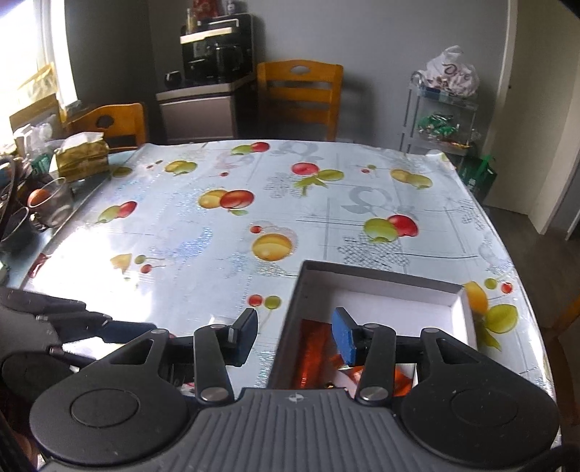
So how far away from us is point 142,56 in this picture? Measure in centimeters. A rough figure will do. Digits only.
107
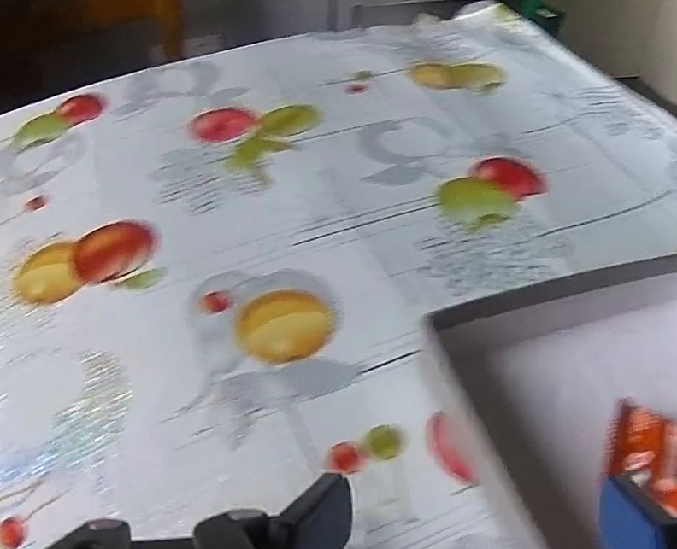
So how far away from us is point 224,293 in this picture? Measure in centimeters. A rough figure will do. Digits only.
38
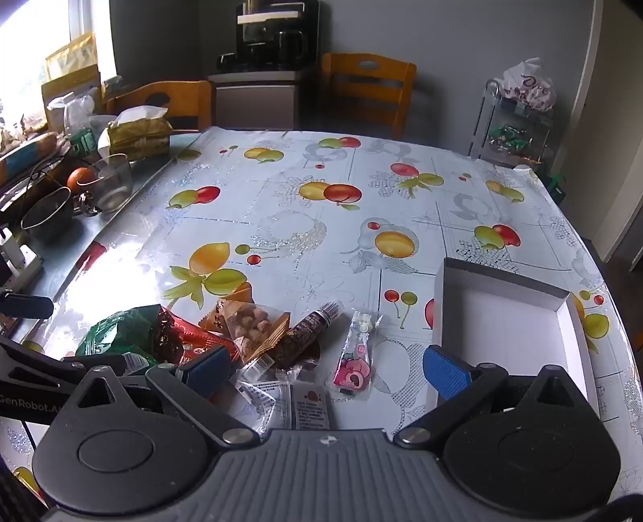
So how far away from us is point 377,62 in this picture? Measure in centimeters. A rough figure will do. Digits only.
110
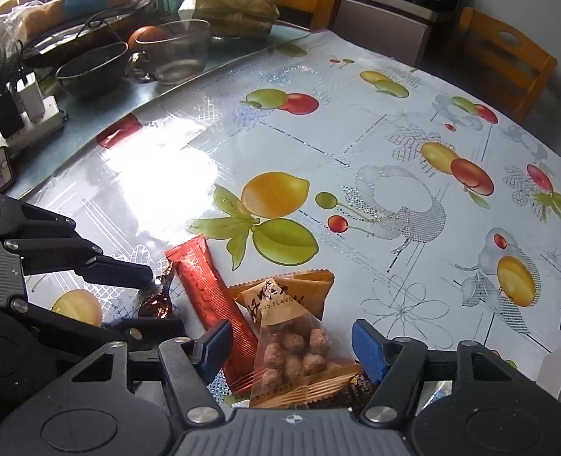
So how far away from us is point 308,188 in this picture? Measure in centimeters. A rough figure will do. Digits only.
27
